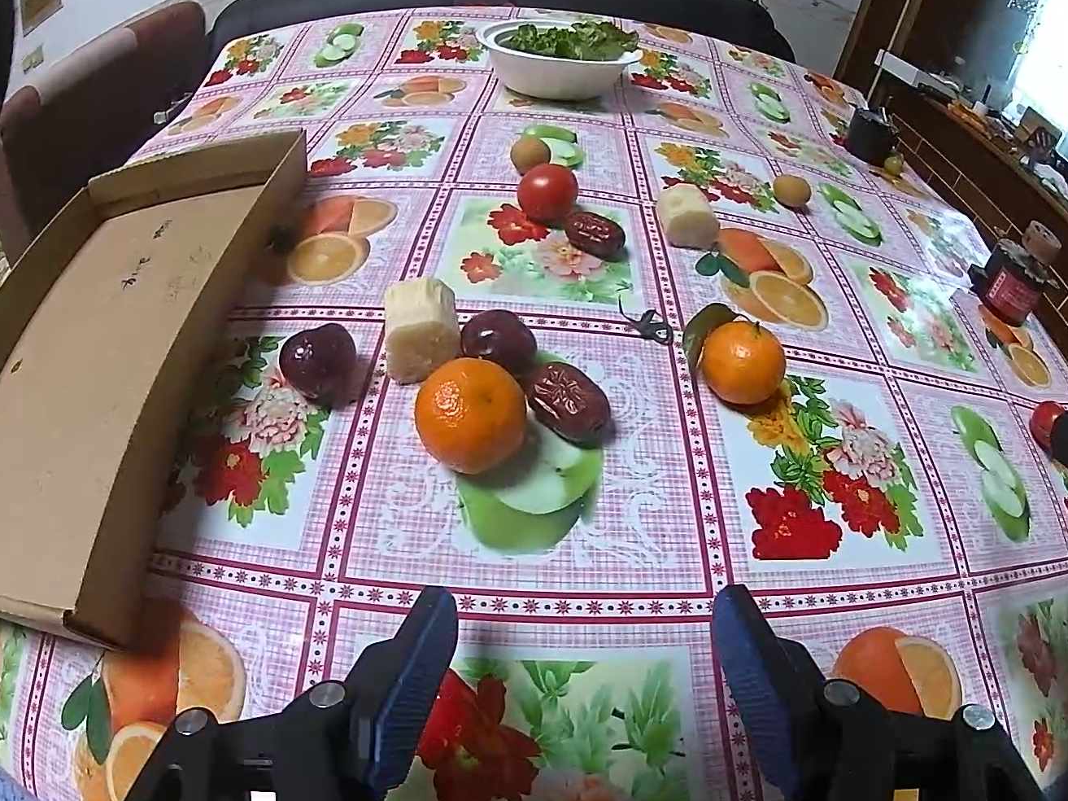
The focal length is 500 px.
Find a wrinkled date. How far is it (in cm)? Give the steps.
Pixel: (568, 415)
Edges: (550, 431), (590, 378)
Size in the image = sqrt((590 - 550)**2 + (431 - 378)**2) = 66 px
Physical size ~ 2.3 cm
Distance = focal length * physical size / size in the image = 500 * 2.3 / 66 = 17.4 cm
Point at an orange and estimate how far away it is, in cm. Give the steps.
Pixel: (471, 415)
Edges: (430, 374), (512, 456)
Size in the image = sqrt((512 - 430)**2 + (456 - 374)**2) = 116 px
Physical size ~ 3.6 cm
Distance = focal length * physical size / size in the image = 500 * 3.6 / 116 = 15.5 cm
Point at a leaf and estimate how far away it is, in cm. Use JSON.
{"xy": [698, 332], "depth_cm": 18.9}
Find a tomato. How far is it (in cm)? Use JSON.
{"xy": [548, 193], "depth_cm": 23.7}
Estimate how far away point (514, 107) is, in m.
0.34
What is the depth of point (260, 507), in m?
0.15
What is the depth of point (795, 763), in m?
0.06
